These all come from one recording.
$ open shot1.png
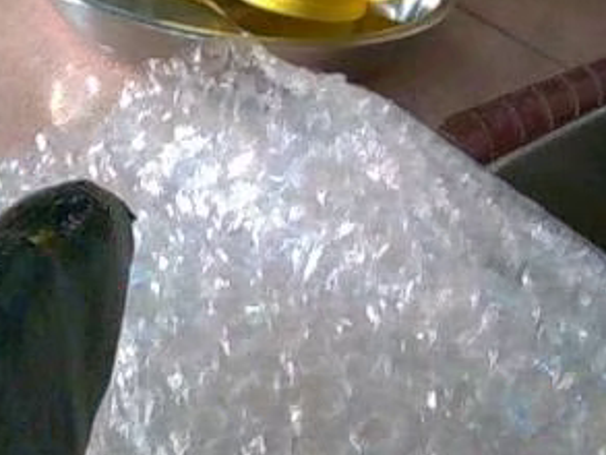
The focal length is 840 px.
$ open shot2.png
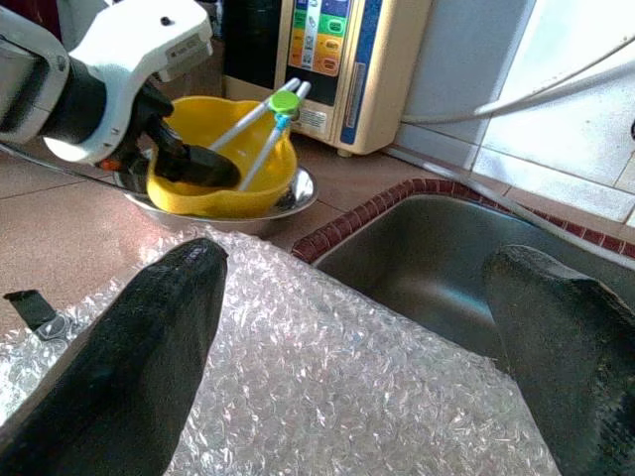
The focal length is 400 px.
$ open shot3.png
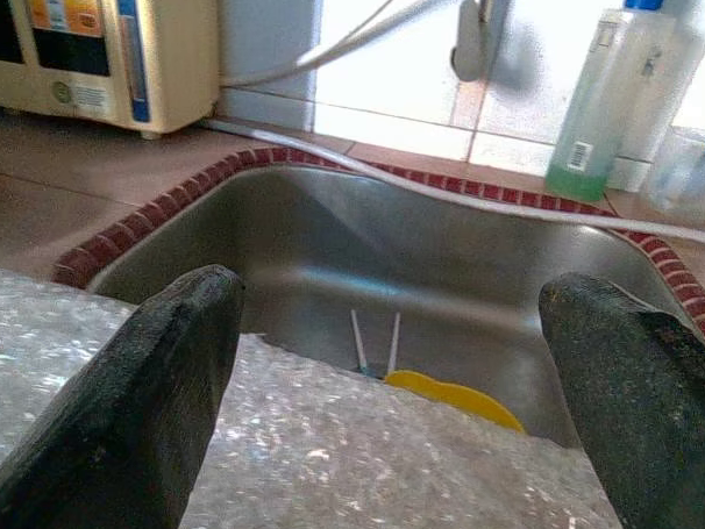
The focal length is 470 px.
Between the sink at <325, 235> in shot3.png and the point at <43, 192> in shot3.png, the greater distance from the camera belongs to the sink at <325, 235> in shot3.png.
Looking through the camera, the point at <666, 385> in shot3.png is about 6.4 centimeters away.
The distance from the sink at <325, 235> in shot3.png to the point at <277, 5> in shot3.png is 25.9 centimeters.
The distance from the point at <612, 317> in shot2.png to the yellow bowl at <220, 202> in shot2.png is 23.3 centimeters.
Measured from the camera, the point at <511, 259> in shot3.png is 48.2 centimeters away.
